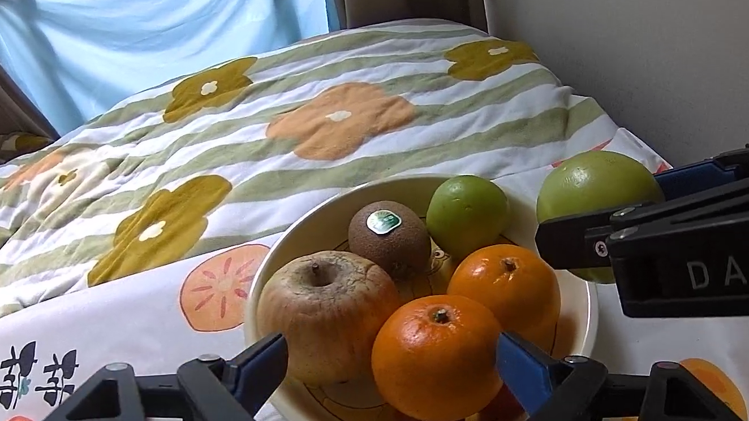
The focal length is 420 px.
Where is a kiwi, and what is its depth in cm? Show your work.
Pixel: (394, 243)
Edge pixels: (355, 214), (429, 261)
Size in pixels = √((429 − 355)² + (261 − 214)²) = 88 px
True size ≈ 5.7 cm
Distance = focal length × true size ÷ size in pixels = 420 × 5.7 ÷ 88 = 27.2 cm
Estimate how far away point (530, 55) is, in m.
0.893
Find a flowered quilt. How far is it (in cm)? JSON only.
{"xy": [215, 159], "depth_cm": 75.8}
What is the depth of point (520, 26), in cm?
112.5
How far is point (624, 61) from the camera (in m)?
0.782
